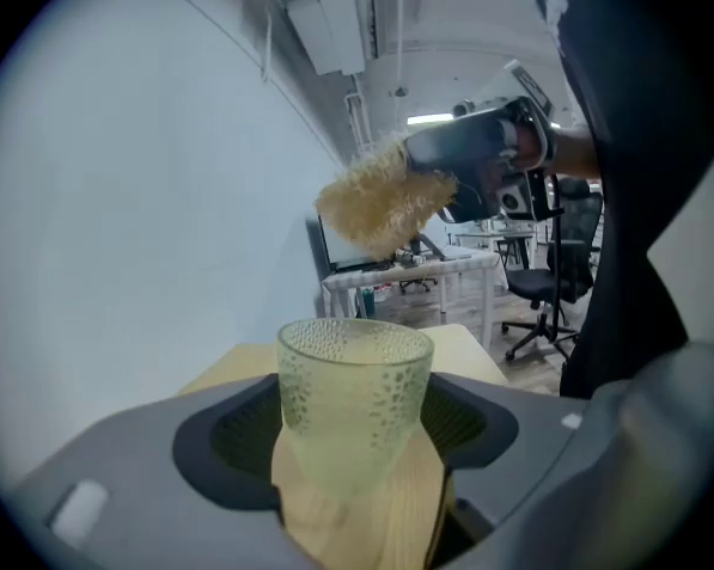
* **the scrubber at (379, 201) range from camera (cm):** 10
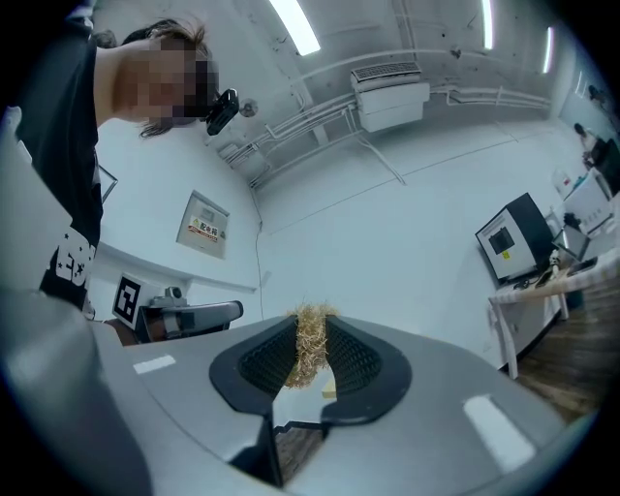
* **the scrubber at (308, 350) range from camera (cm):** 10
